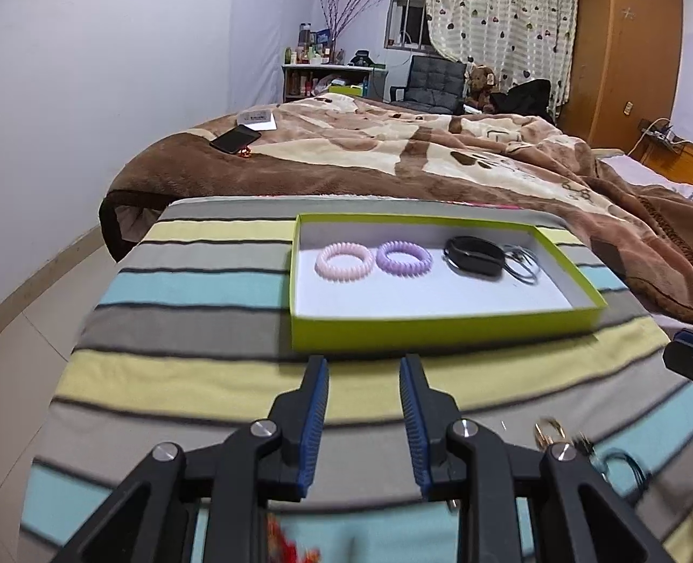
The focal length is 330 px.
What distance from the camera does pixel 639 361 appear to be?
0.712 ft

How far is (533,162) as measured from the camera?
95.6cm

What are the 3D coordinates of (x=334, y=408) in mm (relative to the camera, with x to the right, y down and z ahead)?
(-8, 76, 190)

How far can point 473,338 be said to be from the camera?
229 mm

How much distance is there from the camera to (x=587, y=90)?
143.2 centimetres

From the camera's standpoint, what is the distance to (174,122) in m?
1.426

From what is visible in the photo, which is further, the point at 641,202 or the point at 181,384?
the point at 641,202

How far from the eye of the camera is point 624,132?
4.207 feet

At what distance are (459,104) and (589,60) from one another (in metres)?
1.058

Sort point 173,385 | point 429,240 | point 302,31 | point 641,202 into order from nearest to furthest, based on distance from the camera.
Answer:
point 173,385 → point 429,240 → point 641,202 → point 302,31

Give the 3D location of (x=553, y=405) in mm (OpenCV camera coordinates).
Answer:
(146, 89, 190)

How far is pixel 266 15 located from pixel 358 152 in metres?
1.855

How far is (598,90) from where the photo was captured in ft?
4.177

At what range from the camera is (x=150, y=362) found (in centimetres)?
20.0

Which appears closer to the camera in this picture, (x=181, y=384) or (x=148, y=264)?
(x=181, y=384)

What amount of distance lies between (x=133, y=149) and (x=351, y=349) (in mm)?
1589

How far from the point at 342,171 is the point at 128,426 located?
1.999ft
